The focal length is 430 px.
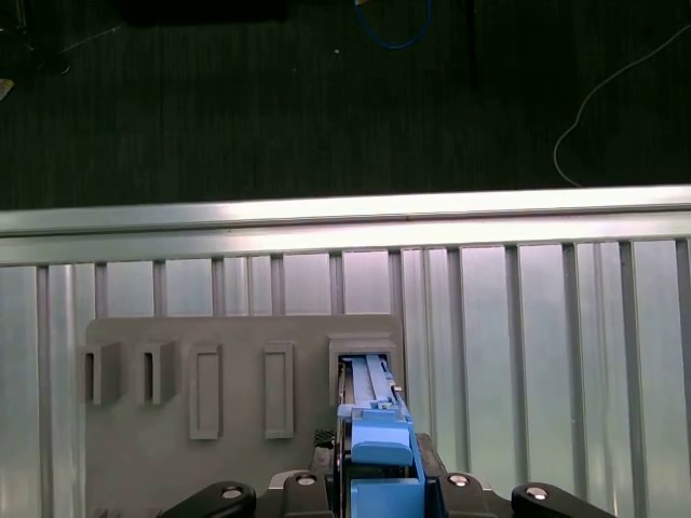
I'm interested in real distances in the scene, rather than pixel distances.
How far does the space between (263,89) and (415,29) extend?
42.6 centimetres

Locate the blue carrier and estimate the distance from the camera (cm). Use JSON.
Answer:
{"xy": [378, 442], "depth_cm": 11.9}

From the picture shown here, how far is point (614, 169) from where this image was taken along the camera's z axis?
43.43 inches

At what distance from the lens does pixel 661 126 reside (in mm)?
1115

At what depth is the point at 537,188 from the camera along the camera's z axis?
109.4cm

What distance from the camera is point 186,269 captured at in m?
0.286

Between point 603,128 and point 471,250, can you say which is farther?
point 603,128

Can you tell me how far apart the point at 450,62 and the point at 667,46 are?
0.591 metres

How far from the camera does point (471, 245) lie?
29.1 centimetres

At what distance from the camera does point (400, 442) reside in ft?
0.393

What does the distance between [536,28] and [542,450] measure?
3.897ft

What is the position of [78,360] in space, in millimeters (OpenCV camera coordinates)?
(-162, 58, 255)

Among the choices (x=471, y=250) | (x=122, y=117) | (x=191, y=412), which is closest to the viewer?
(x=191, y=412)

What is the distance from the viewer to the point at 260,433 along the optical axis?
10.82 inches

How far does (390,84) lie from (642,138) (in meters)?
0.681

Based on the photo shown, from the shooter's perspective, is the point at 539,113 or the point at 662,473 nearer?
the point at 662,473

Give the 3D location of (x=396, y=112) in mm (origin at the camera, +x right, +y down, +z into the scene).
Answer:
(131, -391, 1097)

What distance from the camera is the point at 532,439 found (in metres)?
0.286
